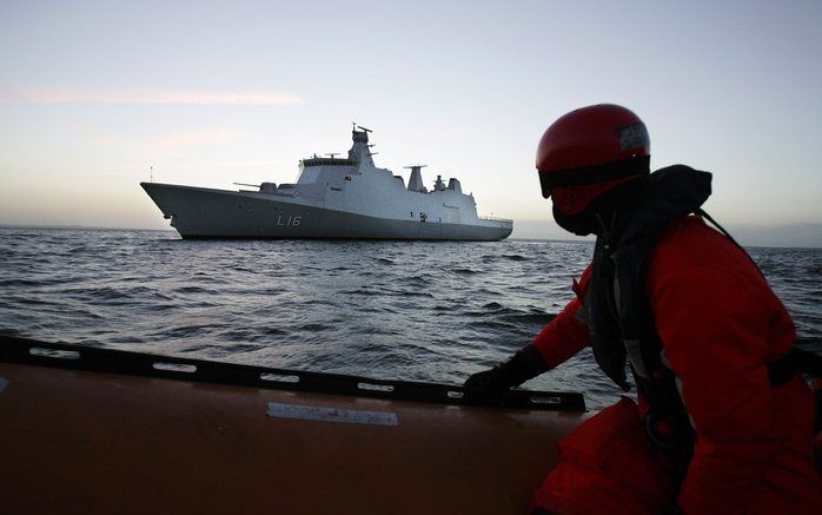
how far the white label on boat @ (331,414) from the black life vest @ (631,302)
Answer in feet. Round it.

3 feet

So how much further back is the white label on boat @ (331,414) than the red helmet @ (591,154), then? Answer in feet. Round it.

1 foot

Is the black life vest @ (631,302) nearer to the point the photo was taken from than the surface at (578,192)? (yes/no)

yes

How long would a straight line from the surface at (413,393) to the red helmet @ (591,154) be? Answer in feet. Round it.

3 feet

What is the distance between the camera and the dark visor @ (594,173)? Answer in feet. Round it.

4 feet

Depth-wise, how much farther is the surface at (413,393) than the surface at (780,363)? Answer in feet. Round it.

2 feet

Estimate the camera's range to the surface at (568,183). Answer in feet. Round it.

4 feet

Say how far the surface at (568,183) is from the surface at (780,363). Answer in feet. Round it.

2 feet

